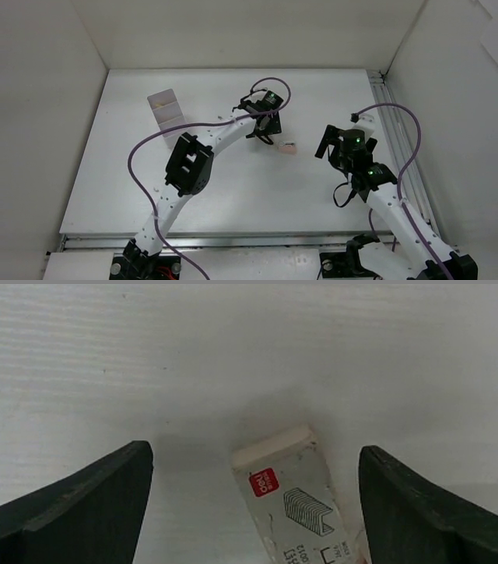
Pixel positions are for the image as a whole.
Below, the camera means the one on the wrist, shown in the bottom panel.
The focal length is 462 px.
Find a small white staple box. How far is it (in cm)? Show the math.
Pixel: (292, 509)
Edges: (255, 523), (330, 493)
Size in the image = sqrt((330 - 255)^2 + (523 - 493)^2) = 81 px
Actual size: about 2.8 cm
Distance from the camera = focal length * actual size / size in the image = 462 * 2.8 / 81 = 16.0 cm
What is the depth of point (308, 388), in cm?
15.9
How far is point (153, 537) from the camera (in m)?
0.168
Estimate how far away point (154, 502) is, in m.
0.163
